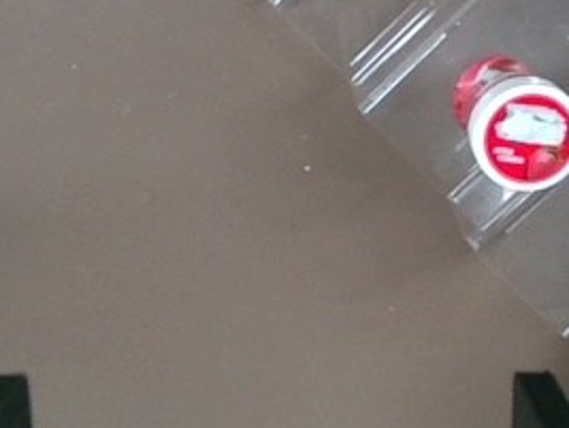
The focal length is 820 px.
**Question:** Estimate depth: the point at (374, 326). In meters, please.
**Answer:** 0.623 m

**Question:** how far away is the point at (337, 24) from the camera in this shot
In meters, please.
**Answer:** 0.543 m

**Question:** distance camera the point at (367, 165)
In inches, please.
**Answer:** 22.8 in

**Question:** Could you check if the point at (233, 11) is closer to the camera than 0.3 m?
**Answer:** no

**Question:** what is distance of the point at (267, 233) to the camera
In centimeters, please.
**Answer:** 60.1 cm

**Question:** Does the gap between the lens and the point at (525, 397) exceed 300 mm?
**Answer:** no

